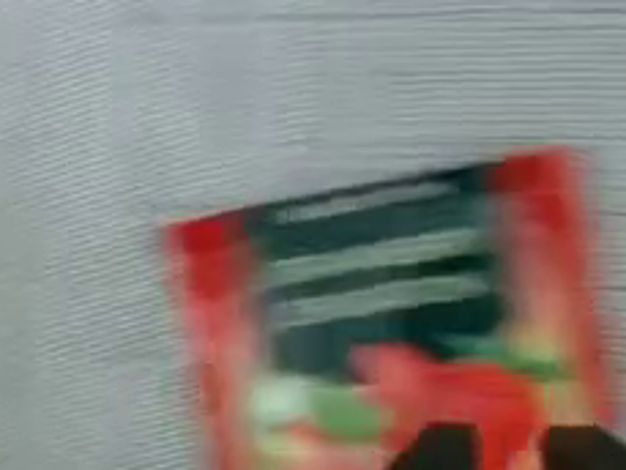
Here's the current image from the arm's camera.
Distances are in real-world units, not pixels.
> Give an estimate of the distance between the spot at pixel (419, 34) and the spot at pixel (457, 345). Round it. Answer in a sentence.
Taking depth into account, the spot at pixel (419, 34) and the spot at pixel (457, 345) are 2 inches apart.
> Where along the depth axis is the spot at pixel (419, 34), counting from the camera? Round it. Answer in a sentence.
The range from the camera to the spot at pixel (419, 34) is 6 inches.
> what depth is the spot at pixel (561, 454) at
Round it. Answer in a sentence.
The depth of the spot at pixel (561, 454) is 4 inches.
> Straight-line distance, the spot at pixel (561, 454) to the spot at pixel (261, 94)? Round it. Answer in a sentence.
Measured in 3D, the distance from the spot at pixel (561, 454) to the spot at pixel (261, 94) is 3 inches.
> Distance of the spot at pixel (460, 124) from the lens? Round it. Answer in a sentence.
The camera is separated from the spot at pixel (460, 124) by 6 inches.
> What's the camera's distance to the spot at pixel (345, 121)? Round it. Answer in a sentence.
In camera coordinates, the spot at pixel (345, 121) has a depth of 6 inches.
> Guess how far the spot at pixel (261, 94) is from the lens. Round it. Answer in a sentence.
The distance from the camera to the spot at pixel (261, 94) is 6 inches.
